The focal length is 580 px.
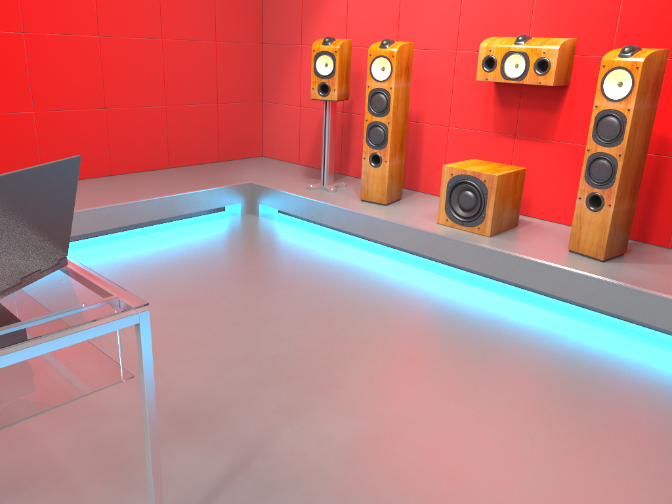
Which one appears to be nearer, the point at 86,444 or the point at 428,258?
the point at 86,444

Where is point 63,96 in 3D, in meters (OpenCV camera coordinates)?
(-1.89, -1.08, 4.04)

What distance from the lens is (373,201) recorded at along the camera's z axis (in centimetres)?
394

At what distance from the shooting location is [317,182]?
4497mm

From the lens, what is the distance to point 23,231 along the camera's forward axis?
4.07ft

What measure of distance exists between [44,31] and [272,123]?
200cm

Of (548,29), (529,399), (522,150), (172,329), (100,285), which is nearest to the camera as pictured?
(100,285)

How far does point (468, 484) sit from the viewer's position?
176 cm

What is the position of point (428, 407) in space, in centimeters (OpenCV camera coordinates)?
(34, 57, 213)

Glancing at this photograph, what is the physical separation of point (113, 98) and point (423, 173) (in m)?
2.35

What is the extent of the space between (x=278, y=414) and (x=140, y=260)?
5.79 ft

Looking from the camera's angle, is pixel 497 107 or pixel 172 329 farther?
pixel 497 107

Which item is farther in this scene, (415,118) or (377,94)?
(415,118)

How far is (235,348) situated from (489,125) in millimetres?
2328

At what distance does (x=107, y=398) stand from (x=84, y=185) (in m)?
2.44

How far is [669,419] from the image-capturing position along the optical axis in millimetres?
2124

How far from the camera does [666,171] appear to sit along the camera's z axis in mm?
3181

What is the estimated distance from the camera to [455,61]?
3.91 m

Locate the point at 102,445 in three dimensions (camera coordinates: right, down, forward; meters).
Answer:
(-0.75, 0.62, 1.86)

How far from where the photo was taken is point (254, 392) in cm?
218

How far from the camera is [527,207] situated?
377cm

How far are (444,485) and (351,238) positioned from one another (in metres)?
2.41

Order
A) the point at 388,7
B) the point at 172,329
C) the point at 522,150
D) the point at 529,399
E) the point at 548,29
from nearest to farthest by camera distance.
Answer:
the point at 529,399
the point at 172,329
the point at 548,29
the point at 522,150
the point at 388,7
